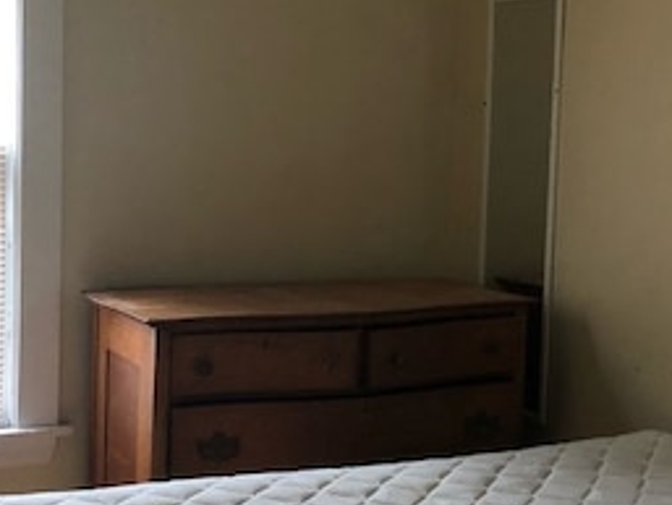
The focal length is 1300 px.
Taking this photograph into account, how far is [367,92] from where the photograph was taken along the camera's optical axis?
4032 millimetres

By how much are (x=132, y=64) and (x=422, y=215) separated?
1.09 m

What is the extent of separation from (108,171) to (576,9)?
1.40m

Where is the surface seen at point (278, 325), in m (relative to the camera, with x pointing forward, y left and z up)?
(3.29, 0.15, -0.19)

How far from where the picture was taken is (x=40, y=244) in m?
3.53

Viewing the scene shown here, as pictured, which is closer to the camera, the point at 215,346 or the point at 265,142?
the point at 215,346

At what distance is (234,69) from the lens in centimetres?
380

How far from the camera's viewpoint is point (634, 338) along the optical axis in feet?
11.7

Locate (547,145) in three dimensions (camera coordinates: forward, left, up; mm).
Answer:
(3853, -617, 315)

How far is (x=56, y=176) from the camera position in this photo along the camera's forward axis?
3.54m

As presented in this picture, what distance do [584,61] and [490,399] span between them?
979 millimetres

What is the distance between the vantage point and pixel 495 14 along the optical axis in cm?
402

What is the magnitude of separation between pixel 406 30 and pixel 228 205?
0.81m

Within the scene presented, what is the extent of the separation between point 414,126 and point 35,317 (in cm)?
135

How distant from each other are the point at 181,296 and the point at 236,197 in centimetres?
45

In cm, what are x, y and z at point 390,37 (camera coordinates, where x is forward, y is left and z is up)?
(405, -17, 67)

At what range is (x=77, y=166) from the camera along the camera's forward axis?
11.7ft

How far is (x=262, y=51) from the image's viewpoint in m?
3.84

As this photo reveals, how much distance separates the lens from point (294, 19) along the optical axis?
388 centimetres
